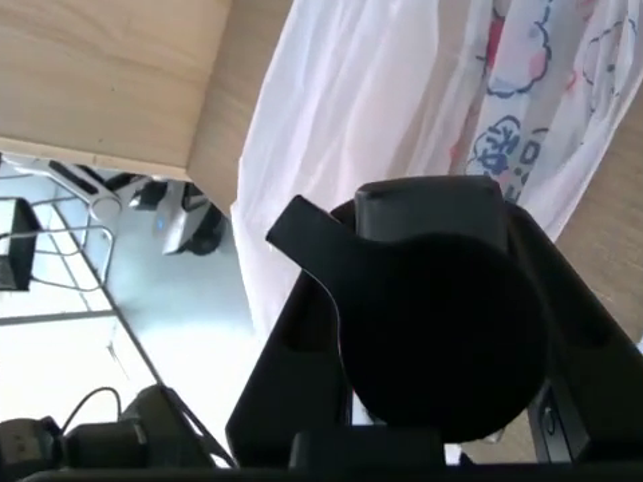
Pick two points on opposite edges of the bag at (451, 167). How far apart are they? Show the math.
Physical size ≈ 20.5 cm
Endpoints: (240, 167), (596, 167)
Apparent size = 596 - 240 = 356 px
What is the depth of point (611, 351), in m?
0.080
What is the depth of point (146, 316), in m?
2.395
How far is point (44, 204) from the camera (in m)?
3.043
